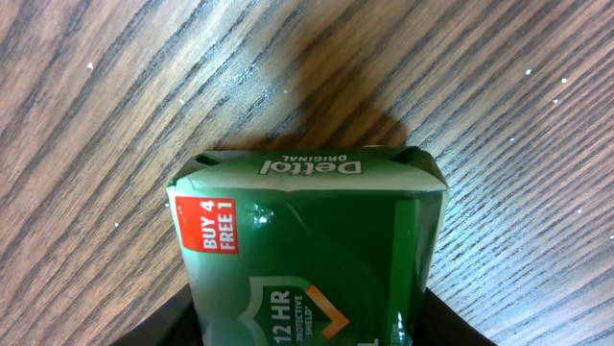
[request] What is the distance between the camera and the surface at 118,219 (m)? Just the number.
[reply] 0.091
[request] What is the distance between the camera and the surface at 367,156 (m)? Just the number.
[reply] 0.070
[request] What is the distance between the camera and the surface at 273,118 (m)? Just the number.
[reply] 0.077
